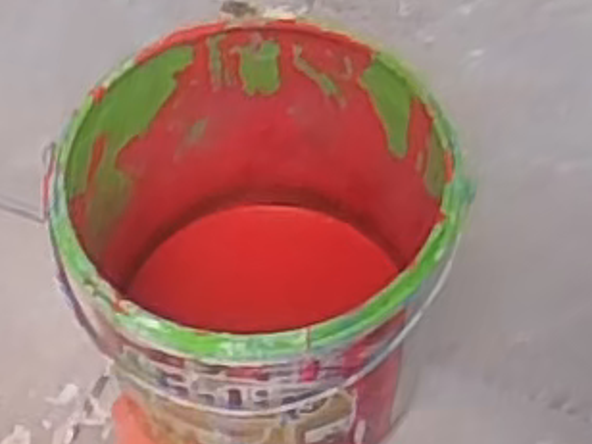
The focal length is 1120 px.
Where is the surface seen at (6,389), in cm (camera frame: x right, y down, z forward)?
(-17.2, 9.9, 66.0)

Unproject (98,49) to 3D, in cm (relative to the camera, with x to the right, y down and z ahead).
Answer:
(-14.5, -12.7, 82.5)

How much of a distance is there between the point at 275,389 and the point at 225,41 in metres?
0.178

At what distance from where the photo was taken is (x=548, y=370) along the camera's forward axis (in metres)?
0.660

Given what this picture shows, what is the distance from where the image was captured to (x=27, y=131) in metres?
0.772

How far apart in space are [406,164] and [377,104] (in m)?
0.035

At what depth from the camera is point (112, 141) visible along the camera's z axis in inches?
22.43

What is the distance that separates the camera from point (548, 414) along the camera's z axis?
64.6cm

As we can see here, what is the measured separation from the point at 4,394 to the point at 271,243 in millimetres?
183

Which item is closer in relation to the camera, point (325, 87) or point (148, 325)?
point (148, 325)

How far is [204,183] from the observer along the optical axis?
0.658 metres

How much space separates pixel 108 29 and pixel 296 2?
140mm

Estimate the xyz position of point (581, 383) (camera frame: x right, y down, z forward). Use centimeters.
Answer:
(16.5, 9.4, 65.5)

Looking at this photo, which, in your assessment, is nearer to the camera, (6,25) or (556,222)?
(556,222)

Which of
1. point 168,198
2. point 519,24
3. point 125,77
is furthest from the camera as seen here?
point 519,24

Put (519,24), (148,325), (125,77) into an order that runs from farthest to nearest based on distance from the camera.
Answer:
(519,24), (125,77), (148,325)

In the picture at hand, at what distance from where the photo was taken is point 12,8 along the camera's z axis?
0.838 m

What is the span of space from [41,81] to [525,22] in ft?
1.142

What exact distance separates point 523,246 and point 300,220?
0.459 feet

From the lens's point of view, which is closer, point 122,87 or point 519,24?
point 122,87

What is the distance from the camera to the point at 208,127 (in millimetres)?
617

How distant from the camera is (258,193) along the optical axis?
2.226 ft

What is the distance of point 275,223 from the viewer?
68.1cm
